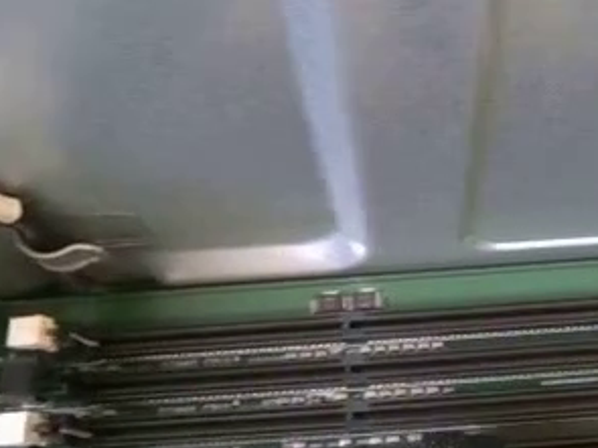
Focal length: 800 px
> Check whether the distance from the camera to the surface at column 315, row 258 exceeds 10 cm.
yes
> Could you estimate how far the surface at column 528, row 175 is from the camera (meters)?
0.145 m
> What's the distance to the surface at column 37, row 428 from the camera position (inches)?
6.8 in
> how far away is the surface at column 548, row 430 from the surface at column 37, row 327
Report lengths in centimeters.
11.2 cm
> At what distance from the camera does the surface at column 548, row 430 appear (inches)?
6.7 in
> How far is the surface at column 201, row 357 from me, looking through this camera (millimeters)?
188 mm
